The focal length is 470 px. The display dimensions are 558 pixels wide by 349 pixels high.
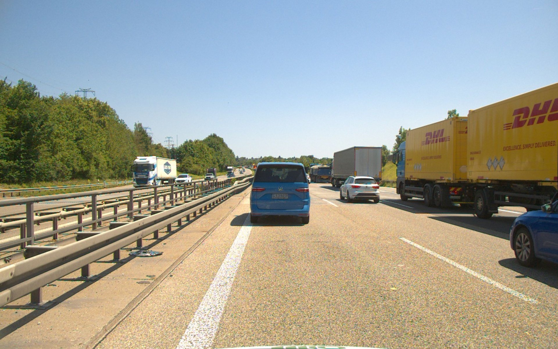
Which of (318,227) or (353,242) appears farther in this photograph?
(318,227)

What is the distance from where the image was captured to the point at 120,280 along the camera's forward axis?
20.8 feet

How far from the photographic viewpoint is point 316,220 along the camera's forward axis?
1592 centimetres

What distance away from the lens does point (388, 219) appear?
16479 mm

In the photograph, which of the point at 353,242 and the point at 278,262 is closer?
the point at 278,262

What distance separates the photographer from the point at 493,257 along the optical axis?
902cm

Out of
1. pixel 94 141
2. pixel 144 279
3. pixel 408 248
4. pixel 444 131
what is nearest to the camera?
pixel 144 279

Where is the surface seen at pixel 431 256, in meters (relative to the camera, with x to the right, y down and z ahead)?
(2.79, 1.53, 8.89)

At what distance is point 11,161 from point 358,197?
40329mm

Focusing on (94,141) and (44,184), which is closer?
(44,184)

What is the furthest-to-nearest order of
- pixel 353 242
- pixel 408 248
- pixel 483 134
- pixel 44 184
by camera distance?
pixel 44 184
pixel 483 134
pixel 353 242
pixel 408 248

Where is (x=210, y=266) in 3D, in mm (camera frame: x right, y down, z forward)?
(-1223, 1508, 7843)

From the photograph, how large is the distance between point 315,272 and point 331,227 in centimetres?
628

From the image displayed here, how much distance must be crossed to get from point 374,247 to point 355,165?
33919mm

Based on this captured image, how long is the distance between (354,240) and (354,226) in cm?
316

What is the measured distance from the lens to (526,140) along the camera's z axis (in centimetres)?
1452

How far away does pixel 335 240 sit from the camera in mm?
10896

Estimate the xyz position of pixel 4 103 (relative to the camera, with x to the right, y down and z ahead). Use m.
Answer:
(-29.70, -6.96, 49.96)

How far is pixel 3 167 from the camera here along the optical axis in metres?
48.1

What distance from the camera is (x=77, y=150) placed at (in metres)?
73.6

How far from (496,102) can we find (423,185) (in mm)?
10393

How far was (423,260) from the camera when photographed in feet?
28.3

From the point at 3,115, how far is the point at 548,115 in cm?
5046
